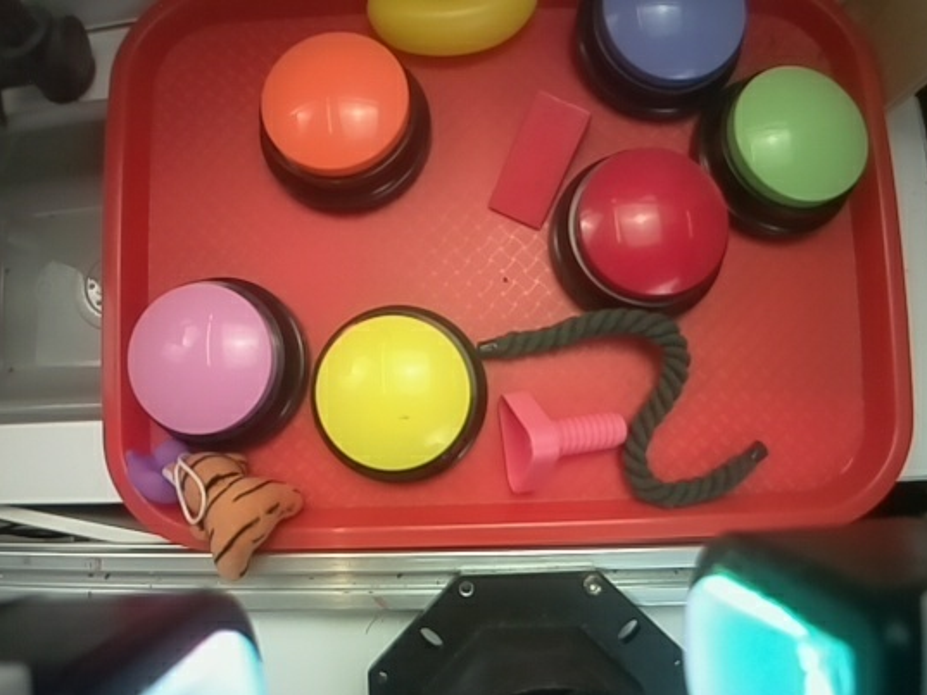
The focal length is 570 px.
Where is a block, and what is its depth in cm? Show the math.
Pixel: (541, 161)
Edges: (512, 217), (564, 102)
Size in the image = sqrt((564 - 512)^2 + (217 - 102)^2) = 126 px
Actual size: about 6.2 cm
Depth = focal length * actual size / size in the image = 570 * 6.2 / 126 = 28.0 cm
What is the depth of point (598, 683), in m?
0.199
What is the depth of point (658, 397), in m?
0.280
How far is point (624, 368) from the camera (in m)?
0.290
